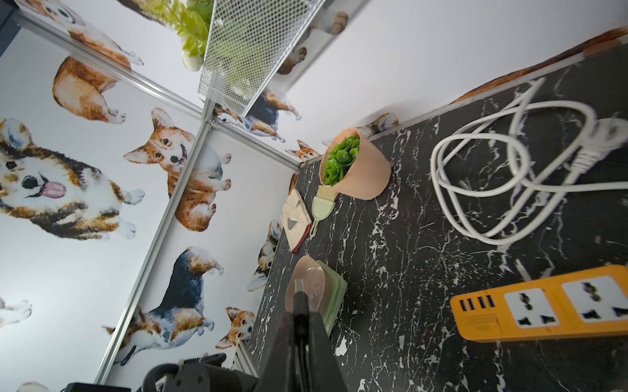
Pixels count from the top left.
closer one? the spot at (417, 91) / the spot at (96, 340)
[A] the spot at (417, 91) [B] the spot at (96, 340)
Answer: A
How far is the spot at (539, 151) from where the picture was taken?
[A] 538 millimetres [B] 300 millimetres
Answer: B
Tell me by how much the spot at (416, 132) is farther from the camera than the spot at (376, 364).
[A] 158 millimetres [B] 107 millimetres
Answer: B
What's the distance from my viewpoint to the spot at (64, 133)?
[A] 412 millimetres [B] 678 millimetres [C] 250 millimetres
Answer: B
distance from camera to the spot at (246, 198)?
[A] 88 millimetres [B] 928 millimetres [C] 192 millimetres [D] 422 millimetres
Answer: B
